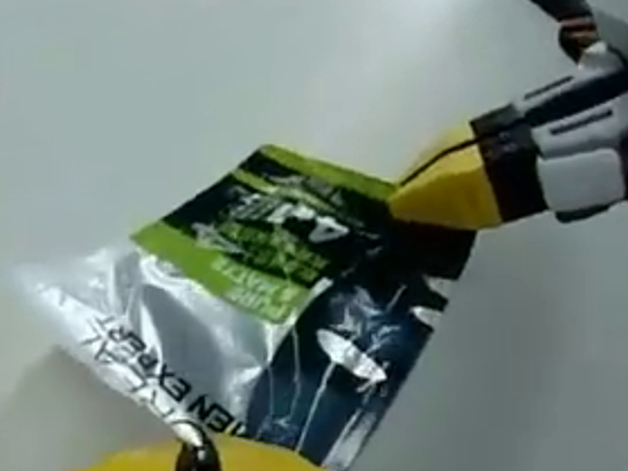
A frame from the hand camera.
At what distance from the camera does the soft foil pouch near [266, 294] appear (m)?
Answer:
0.165 meters.
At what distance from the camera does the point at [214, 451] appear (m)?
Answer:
0.097 meters.
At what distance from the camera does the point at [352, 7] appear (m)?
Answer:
0.366 meters.
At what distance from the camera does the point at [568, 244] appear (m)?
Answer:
0.298 meters.
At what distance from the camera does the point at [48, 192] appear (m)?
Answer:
0.196 meters.
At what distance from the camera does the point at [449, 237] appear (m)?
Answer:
0.202 meters.
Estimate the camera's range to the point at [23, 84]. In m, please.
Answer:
0.224 meters.
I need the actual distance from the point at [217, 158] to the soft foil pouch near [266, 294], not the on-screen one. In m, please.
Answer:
0.099 meters.
